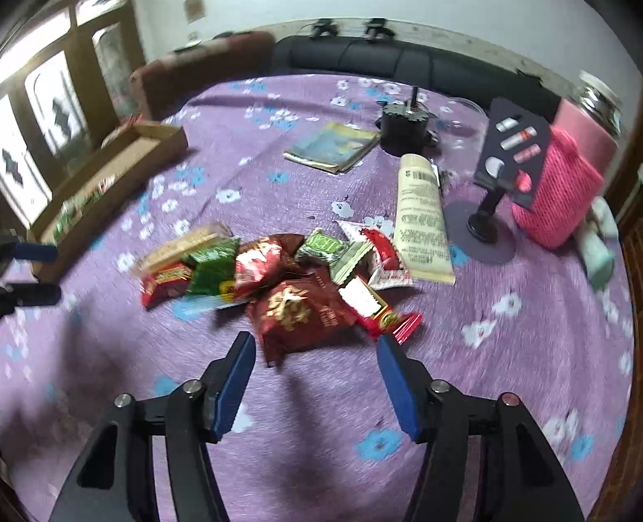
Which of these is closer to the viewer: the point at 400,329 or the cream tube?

the point at 400,329

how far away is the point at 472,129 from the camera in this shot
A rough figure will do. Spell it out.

twenty-seven centimetres

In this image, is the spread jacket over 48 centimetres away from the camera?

not found

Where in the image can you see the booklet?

335,145

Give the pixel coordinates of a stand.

509,152

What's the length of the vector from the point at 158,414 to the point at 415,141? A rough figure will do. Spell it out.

thirty-two centimetres

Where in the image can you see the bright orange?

not found

